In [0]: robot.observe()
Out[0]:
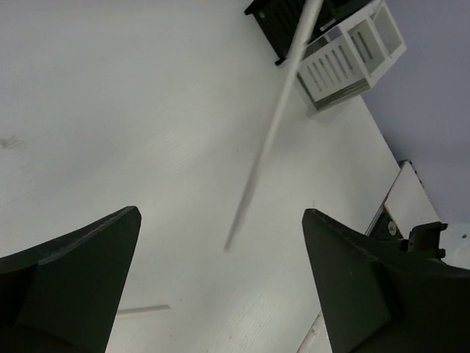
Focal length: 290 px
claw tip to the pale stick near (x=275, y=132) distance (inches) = 13.6
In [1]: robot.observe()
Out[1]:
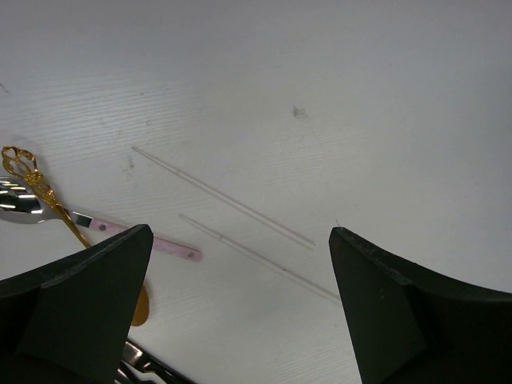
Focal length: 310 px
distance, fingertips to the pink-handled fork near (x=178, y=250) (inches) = 7.9
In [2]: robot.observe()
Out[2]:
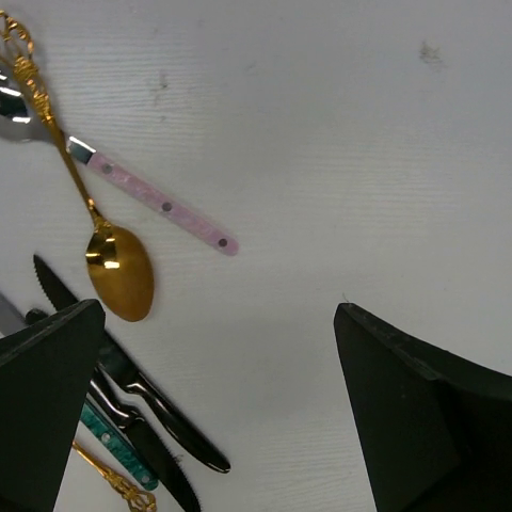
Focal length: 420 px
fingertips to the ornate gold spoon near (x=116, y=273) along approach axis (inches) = 3.3
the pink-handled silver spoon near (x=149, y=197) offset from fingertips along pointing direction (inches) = 5.2
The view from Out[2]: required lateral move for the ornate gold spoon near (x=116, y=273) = left
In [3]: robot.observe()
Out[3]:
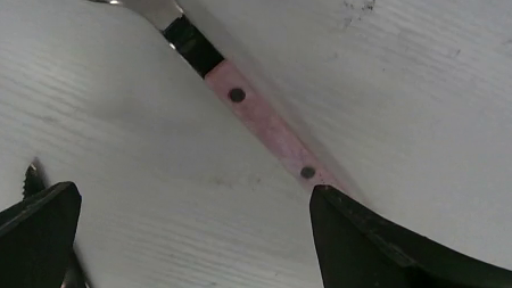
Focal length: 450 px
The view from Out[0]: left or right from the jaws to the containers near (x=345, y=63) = right
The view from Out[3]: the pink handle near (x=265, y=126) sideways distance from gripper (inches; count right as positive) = 1.1
